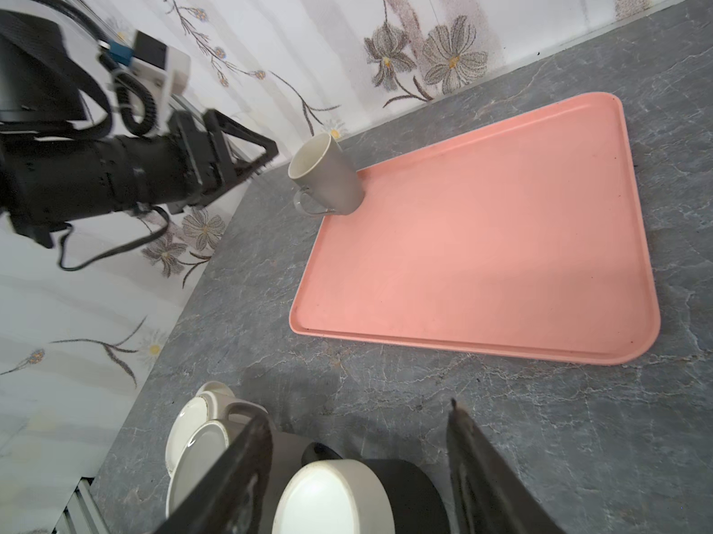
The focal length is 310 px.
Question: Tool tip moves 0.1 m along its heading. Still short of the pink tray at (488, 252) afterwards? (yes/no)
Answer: Yes

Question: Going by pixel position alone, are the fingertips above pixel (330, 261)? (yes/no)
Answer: No

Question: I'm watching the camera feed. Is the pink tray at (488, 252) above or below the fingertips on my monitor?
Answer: Above

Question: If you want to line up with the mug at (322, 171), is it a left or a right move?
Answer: left

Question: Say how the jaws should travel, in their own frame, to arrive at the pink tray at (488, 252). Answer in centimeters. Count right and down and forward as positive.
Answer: [+13.7, +4.9, +21.7]

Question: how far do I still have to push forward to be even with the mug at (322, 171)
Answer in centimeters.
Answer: 35.7

